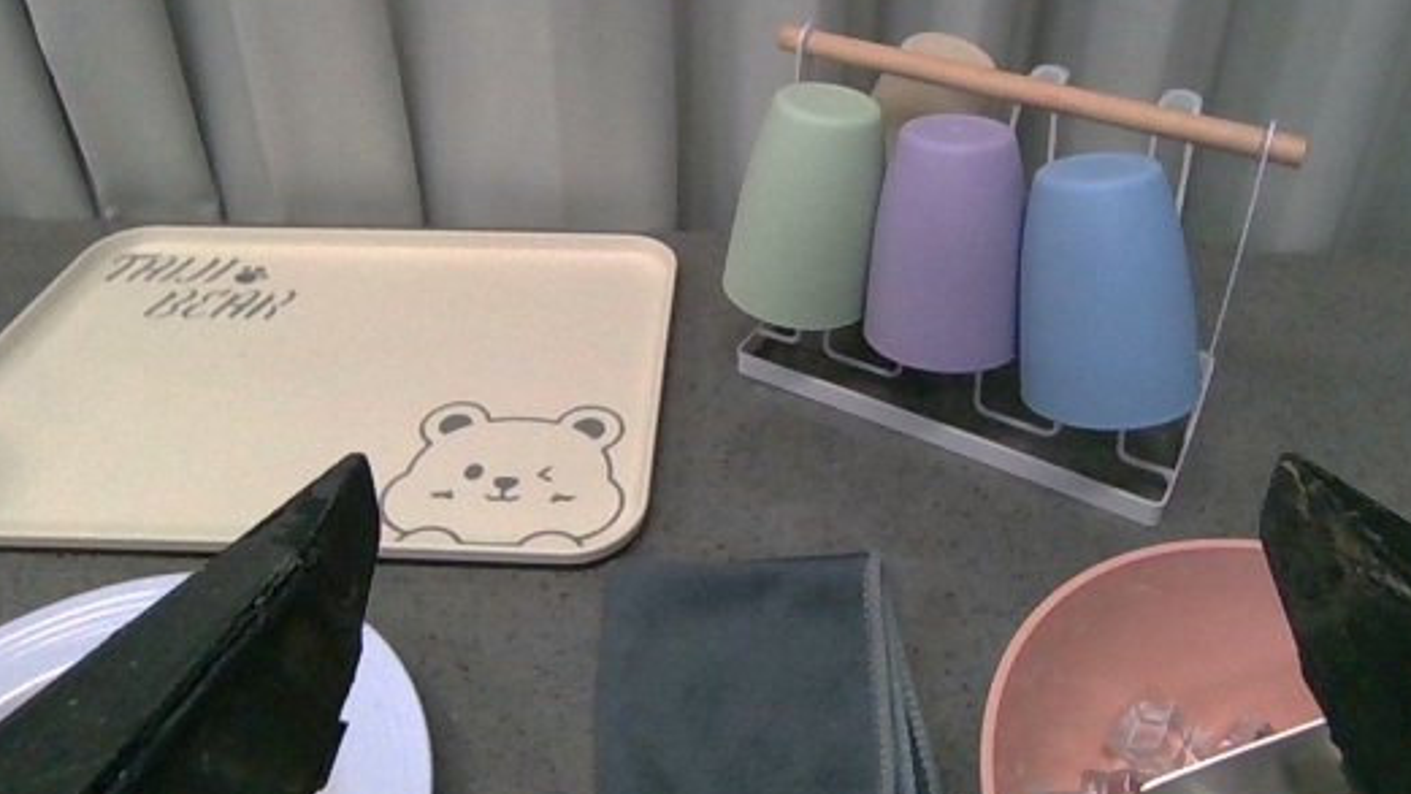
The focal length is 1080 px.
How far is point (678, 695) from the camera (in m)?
0.42
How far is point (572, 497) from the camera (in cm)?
52.2
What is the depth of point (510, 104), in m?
0.70
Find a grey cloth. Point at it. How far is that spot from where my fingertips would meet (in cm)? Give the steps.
Where the fingertips would meet: pixel (793, 483), depth ≈ 10.0 cm
Grey cloth: pixel (765, 741), depth ≈ 40.1 cm
Ahead = object depth - fingertip depth = 40.1 - 10.0 = 30.1 cm
Right of the fingertips ≈ 1.3 cm
Down from the fingertips ≈ 16.4 cm
Total distance = √(ahead² + right² + down²) = √(30.1² + 1.3² + 16.4²) = 34.3 cm
